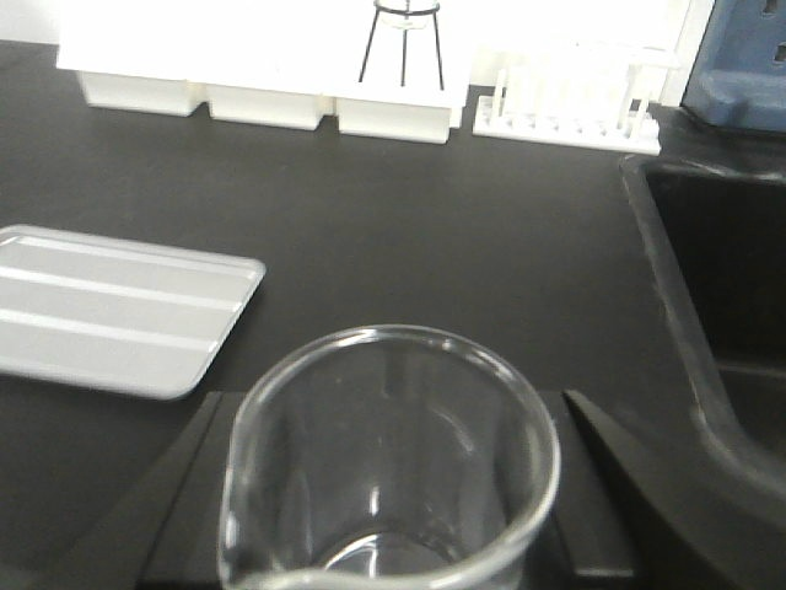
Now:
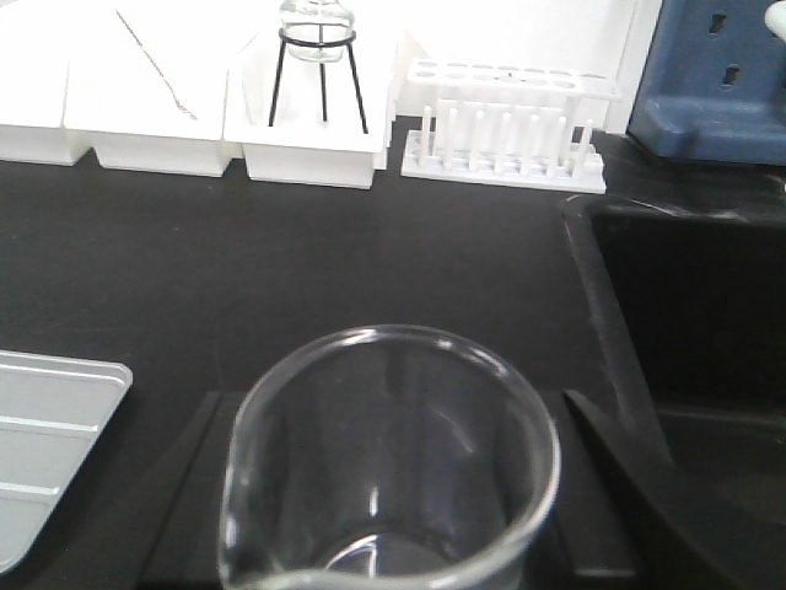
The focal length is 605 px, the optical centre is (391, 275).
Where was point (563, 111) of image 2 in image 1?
[624, 78]
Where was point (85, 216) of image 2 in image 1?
[204, 156]
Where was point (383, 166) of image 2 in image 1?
[457, 125]
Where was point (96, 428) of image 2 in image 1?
[239, 305]
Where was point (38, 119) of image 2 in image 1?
[165, 73]
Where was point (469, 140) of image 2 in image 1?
[537, 104]
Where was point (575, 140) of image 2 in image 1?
[633, 109]
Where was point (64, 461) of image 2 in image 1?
[218, 325]
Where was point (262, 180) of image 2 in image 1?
[350, 134]
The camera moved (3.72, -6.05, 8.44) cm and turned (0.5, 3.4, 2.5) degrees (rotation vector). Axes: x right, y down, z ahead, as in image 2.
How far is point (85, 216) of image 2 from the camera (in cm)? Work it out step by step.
Same point in image 1: (204, 156)
Lens distortion: small
With the camera's turn undone = (204, 156) rotated by (-0.5, -3.4, -2.5) degrees = (159, 168)
Disparity in x = 159 - 85 = 74 px
Pixels from centre = 159 - 391 = -232 px
Depth = (focal length · move right - pixels from centre · move ahead) / disparity = (605 · 3.72 - (-232) · 8.44) / 74 = (2250.6 - (-1958.08)) / 74 = 4208.68 / 74 = 56.9 cm
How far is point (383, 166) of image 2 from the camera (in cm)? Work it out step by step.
Same point in image 1: (457, 125)
Lens distortion: small
With the camera's turn undone = (457, 125) rotated by (-0.5, -3.4, -2.5) degrees = (414, 129)
Disparity in y = 129 - 166 = -37 px
Pixels from centre = 129 - 275 = -146 px
Depth = (focal length · move down - pixels from centre · move ahead) / disparity = (605 · (-6.05) - (-146) · 8.44) / (-37) = (-3660.25 - (-1232.24)) / (-37) = -2428.01 / (-37) = 65.6 cm
